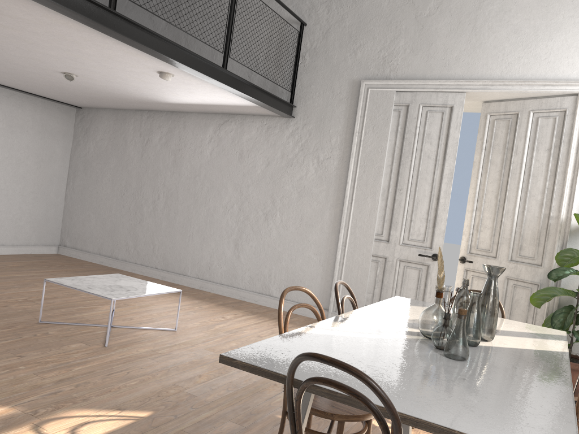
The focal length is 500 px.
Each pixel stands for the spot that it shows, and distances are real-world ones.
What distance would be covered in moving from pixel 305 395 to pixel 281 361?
1.14 feet

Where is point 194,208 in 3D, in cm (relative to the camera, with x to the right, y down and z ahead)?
(-135, -18, 712)

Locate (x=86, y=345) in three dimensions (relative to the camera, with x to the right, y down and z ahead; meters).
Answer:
(-1.61, 0.99, 3.99)

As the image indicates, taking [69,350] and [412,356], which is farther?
[69,350]

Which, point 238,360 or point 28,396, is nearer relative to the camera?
point 238,360

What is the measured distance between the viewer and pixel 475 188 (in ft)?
18.8

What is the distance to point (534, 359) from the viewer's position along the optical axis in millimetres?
2302

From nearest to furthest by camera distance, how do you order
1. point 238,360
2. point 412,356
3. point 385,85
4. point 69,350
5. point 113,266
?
point 238,360 → point 412,356 → point 69,350 → point 385,85 → point 113,266

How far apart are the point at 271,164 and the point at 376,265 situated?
191 centimetres

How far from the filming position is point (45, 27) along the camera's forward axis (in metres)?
4.00

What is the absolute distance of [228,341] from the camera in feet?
15.3

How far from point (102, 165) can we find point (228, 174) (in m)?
2.46

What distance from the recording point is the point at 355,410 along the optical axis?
2.27m

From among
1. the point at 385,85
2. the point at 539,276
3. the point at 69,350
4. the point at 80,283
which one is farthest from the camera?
the point at 385,85

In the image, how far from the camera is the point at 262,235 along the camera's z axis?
6.57 meters

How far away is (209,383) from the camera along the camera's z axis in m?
3.54

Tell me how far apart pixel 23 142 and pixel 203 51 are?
312 centimetres

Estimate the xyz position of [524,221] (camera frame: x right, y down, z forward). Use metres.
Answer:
(2.47, 0.00, 5.27)

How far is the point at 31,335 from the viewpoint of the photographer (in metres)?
4.05

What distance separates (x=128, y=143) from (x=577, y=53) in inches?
238

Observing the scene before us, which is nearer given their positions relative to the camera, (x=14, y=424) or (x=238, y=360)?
(x=238, y=360)

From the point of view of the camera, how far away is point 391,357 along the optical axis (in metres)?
2.00

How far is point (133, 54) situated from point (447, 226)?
145ft
